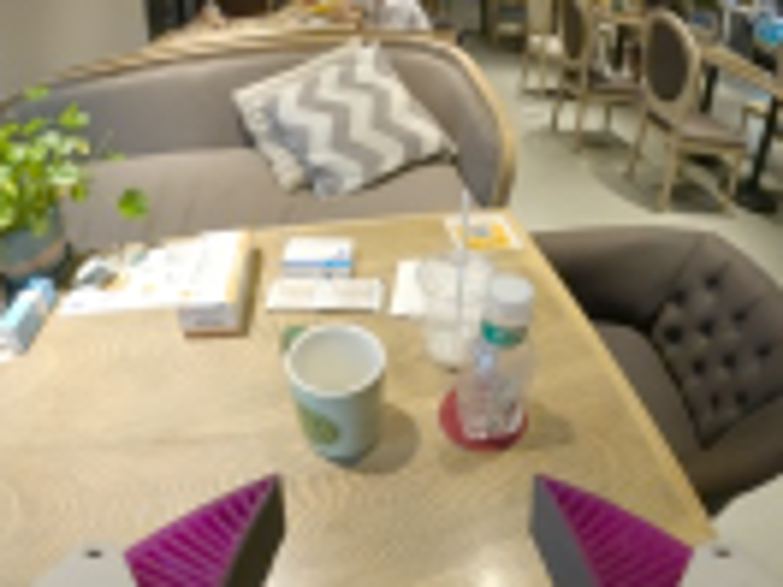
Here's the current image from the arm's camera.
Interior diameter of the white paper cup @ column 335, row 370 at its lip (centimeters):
8
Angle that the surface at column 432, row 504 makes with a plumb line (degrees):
90
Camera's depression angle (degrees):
39
